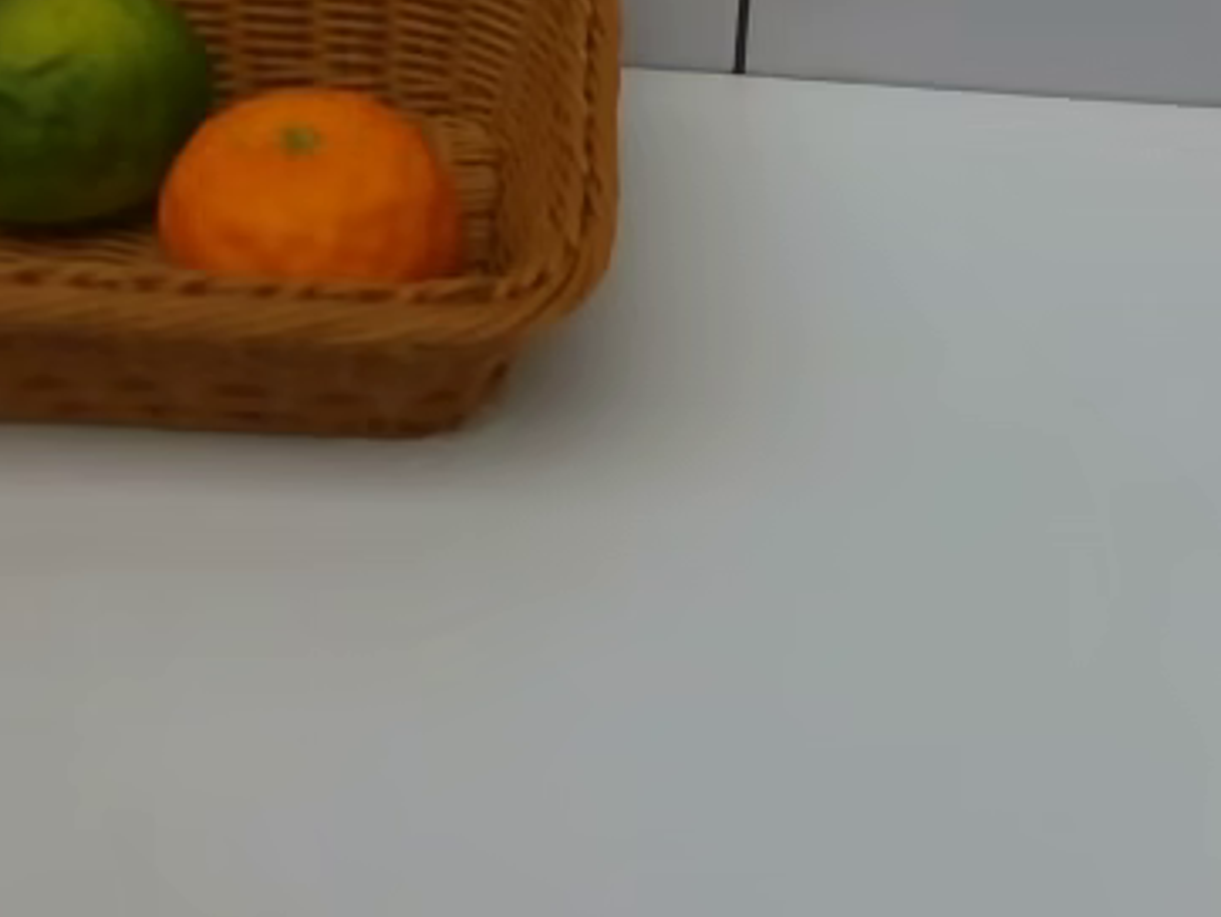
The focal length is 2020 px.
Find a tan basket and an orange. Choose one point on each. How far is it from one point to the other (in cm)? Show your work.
Tan basket: pixel (564, 136), depth ≈ 56.0 cm
Orange: pixel (308, 190), depth ≈ 51.0 cm
Offset in the image plane ≈ 6.2 cm
Depth offset = 56.0 − 51.0 = 5.0 cm
Distance = √(offset in the image plane² + depth offset²) = √(6.2² + 5.0²) = 8.0 cm
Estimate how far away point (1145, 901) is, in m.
0.47
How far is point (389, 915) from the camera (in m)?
0.44
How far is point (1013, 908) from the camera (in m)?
0.46
